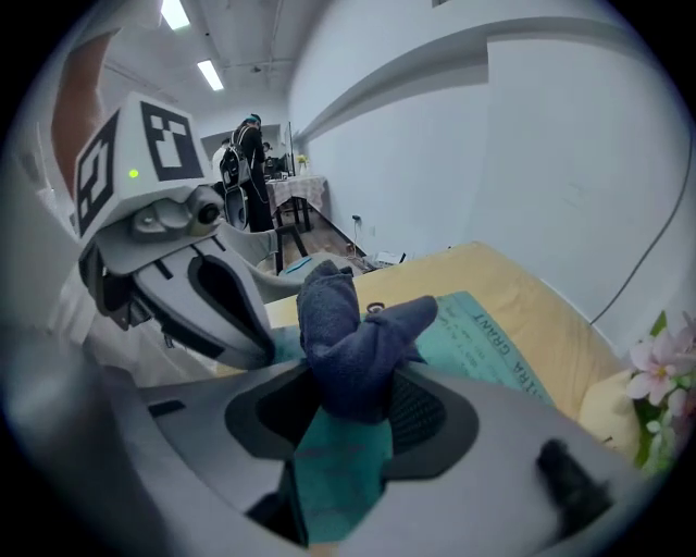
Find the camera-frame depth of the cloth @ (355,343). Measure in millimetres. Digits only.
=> 86
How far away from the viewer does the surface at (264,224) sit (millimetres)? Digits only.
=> 1748
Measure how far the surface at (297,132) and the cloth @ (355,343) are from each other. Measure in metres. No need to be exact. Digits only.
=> 3.84
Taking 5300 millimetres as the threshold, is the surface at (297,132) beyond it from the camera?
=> no
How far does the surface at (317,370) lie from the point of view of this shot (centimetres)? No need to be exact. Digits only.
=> 8
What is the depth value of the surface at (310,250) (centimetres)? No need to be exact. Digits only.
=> 191
